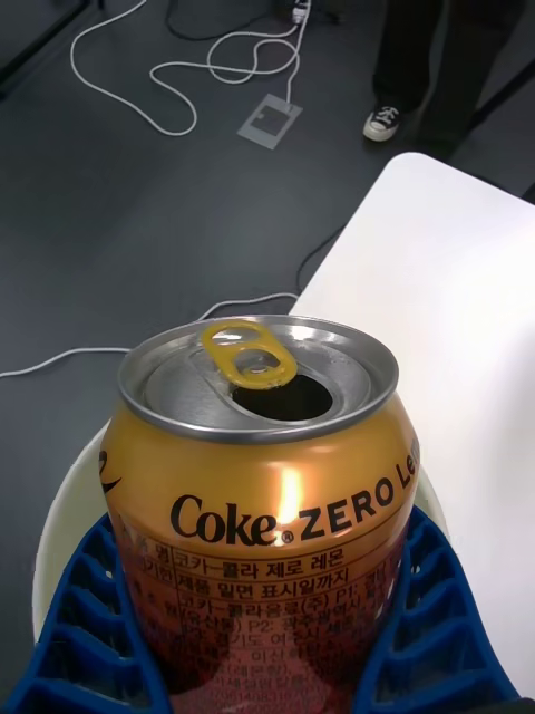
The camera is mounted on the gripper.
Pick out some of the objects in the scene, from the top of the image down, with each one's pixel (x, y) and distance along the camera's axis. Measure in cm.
- black cable: [172, 3]; 189.4 cm
- black sneaker: [383, 122]; 154.4 cm
- black cable: [336, 233]; 144.7 cm
- cream round bin: [79, 502]; 23.8 cm

